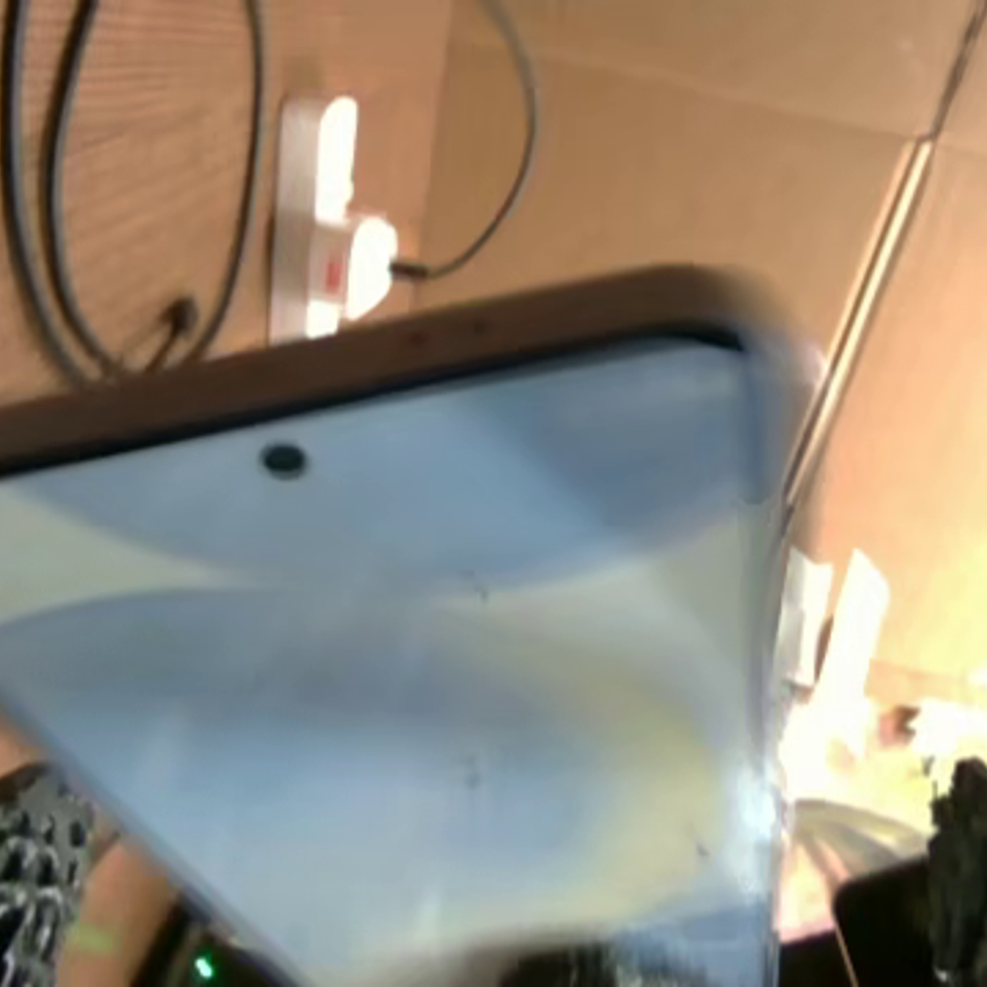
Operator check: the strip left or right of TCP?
left
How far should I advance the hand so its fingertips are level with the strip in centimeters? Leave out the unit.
41.9
